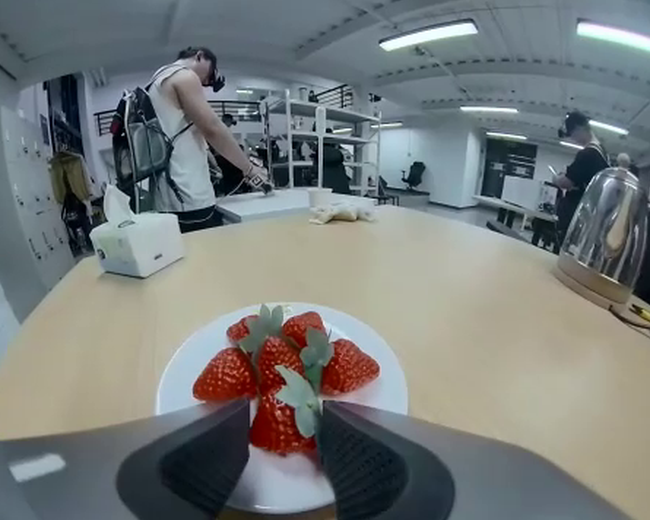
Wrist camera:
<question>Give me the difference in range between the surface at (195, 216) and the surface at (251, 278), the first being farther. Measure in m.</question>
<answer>0.588m</answer>
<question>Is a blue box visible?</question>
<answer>no</answer>
